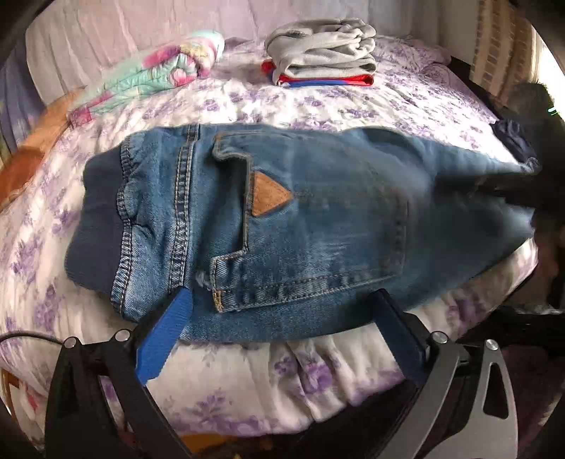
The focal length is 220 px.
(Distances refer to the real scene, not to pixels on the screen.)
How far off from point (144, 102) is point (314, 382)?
511mm

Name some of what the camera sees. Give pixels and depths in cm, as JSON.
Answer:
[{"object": "bed", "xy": [318, 106], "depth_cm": 27.9}]

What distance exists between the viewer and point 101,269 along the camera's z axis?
0.092 metres

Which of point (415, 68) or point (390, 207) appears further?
point (415, 68)

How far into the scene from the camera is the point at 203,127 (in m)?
0.139

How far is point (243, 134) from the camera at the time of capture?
13.1 centimetres

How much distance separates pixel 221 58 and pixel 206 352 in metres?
0.806

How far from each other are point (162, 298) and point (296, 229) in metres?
0.078

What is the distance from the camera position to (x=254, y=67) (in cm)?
43.9

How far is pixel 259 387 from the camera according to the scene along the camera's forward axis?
0.315ft

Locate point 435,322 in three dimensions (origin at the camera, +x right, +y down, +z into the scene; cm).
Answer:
(10.5, 6.1, 11.0)

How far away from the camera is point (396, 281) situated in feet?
0.356

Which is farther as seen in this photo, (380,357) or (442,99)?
(442,99)

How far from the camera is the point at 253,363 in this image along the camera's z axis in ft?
0.329

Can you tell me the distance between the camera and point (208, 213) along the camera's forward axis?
0.111 meters

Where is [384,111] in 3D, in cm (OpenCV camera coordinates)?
(16.2, -18.8, 27.4)

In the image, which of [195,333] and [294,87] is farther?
[294,87]
